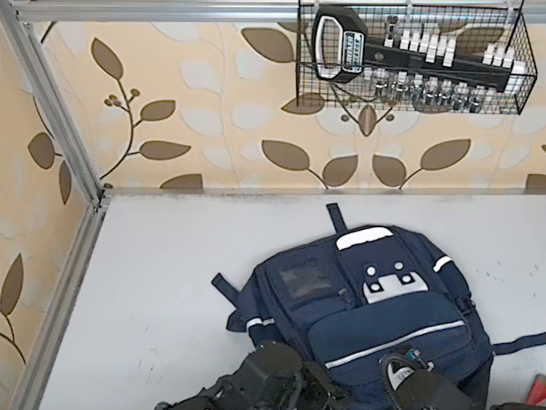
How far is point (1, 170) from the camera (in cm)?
93.1
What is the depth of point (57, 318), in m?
1.08
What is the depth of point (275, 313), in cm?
96.3
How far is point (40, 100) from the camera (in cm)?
106.0
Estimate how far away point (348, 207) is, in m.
1.22
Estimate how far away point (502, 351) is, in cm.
98.6
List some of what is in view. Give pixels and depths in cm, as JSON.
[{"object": "aluminium cage frame", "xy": [25, 9], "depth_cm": 93.3}, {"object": "black socket wrench set", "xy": [411, 67], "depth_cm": 87.3}]
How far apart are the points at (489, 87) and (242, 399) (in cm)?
58.9
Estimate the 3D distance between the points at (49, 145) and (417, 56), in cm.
74.1
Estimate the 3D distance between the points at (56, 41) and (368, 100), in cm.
57.4
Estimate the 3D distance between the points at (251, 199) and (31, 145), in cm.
43.0
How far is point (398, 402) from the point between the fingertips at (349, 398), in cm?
21.8
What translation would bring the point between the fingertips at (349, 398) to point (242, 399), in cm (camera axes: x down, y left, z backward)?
-4.6, 12.5, 18.0
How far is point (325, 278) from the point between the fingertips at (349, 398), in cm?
26.6
